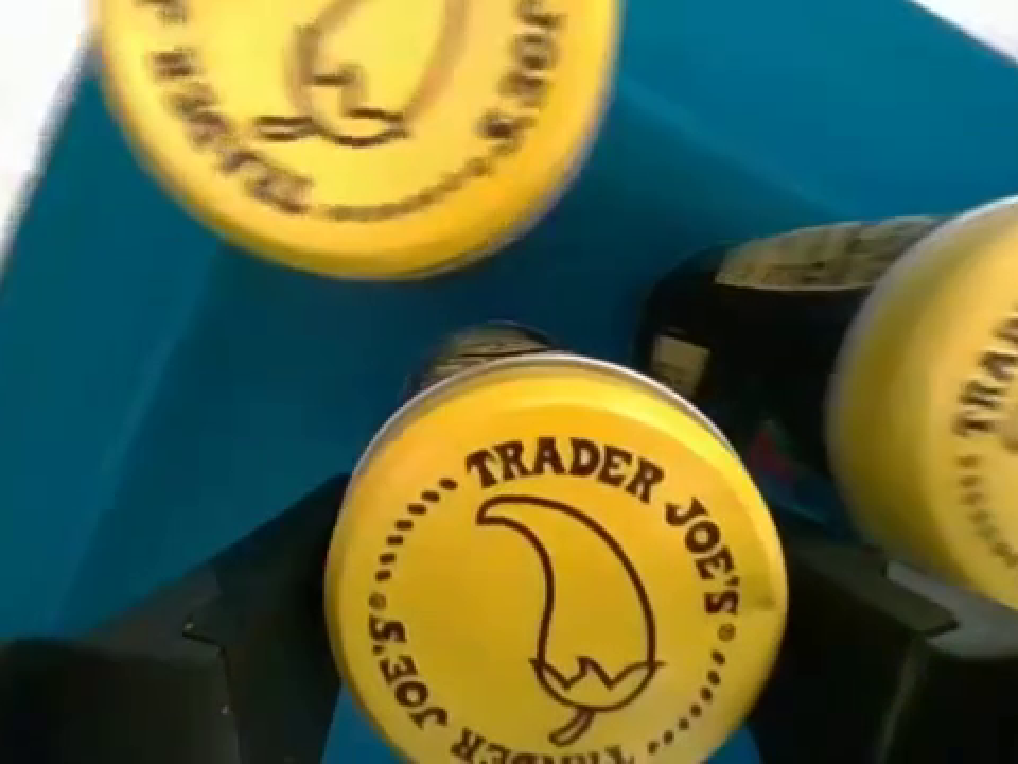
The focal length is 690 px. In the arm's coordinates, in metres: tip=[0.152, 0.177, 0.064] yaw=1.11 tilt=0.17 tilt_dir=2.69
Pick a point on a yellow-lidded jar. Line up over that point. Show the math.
Yellow-lidded jar: at (978, 410)
Where the gripper would land: (532, 502)
Error right in the image ≈ 0.042 m
Error up in the image ≈ 0.023 m
Image right, in the arm's axes = (cos(yaw), sin(yaw)) = (cos(1.11), sin(1.11)) = (0.445, 0.896)
Image up, in the arm's axes = (-sin(yaw), cos(yaw)) = (-0.896, 0.445)
Move = error right × image right + error up × image up = 0.042 × (0.445, 0.896) + 0.023 × (-0.896, 0.445) = (-0.002, 0.048) m
Goal = tip + move = (0.152, 0.177) + (-0.002, 0.048) = (0.150, 0.225) m
Length of the move = √((-0.002)² + 0.048²) = 0.048 m
Lined up before the move (within 0.02 m)? 0.048 ≥ 0.02, so no
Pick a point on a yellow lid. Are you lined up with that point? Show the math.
Yellow lid: at (365, 128)
Where the gripper would land: (532, 502)
Error right in the image ≈ -0.019 m
Error up in the image ≈ 0.050 m
Image right, in the arm's axes = (cos(yaw), sin(yaw)) = (cos(1.11), sin(1.11)) = (0.445, 0.896)
Image up, in the arm's axes = (-sin(yaw), cos(yaw)) = (-0.896, 0.445)
Move = error right × image right + error up × image up = -0.019 × (0.445, 0.896) + 0.050 × (-0.896, 0.445) = (-0.053, 0.005) m
Goal = tip + move = (0.152, 0.177) + (-0.053, 0.005) = (0.099, 0.182) m
Length of the move = √((-0.053)² + 0.005²) = 0.053 m
Lined up (within 0.02 m)? 0.053 ≥ 0.02, so no
